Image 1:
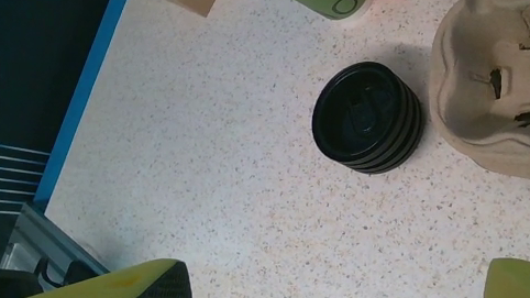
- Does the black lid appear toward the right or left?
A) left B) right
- B) right
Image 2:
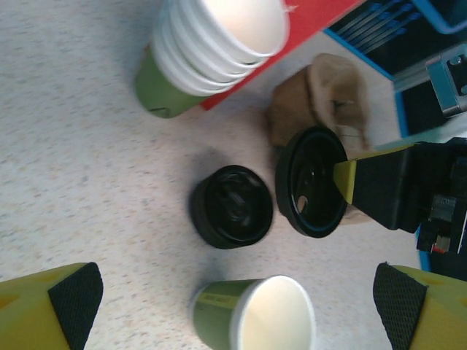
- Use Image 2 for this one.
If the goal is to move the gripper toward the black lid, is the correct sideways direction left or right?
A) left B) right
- B) right
